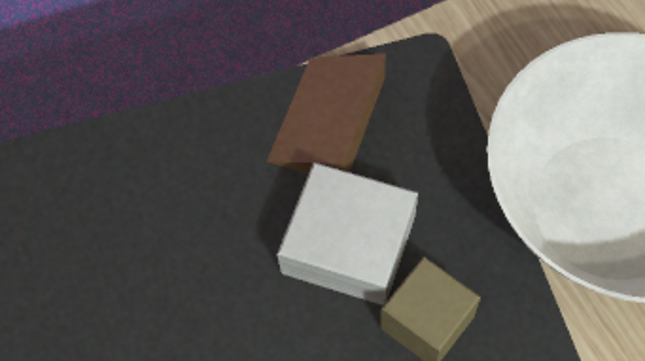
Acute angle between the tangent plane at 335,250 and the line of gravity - 90°
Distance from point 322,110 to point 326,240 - 89 millimeters
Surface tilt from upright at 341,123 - 62°
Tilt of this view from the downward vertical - 27°
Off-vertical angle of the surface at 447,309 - 90°
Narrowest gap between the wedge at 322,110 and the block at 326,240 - 6 millimeters
